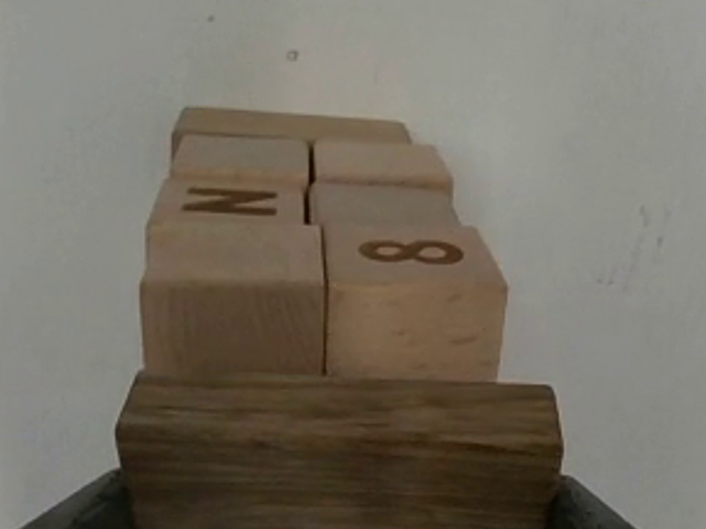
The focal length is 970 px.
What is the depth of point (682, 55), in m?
0.26
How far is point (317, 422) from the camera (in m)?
0.13
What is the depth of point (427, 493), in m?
0.14
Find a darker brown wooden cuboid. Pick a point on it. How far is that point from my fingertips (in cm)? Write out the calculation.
Where the fingertips would meet: pixel (340, 489), depth ≈ 14.9 cm
Darker brown wooden cuboid: pixel (265, 478), depth ≈ 13.4 cm
Ahead = object depth - fingertip depth = 13.4 - 14.9 = -1.5 cm
Right of the fingertips ≈ -1.0 cm
Down from the fingertips ≈ -0.3 cm
Total distance = √(ahead² + right² + down²) = √((-1.5)² + (-1.0)² + (-0.3)²) = 1.8 cm
